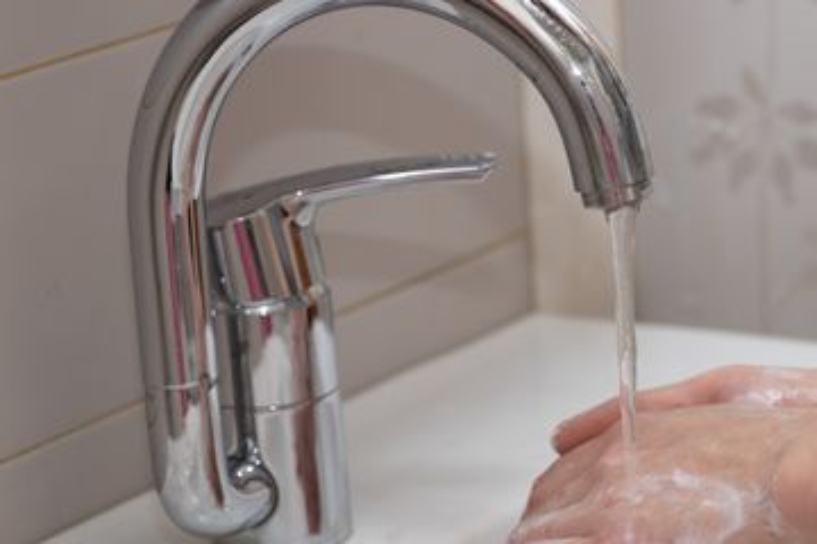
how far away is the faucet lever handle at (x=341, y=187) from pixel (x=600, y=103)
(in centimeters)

It's about 13.2 centimeters.

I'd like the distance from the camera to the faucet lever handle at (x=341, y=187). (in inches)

That's 50.5 inches.

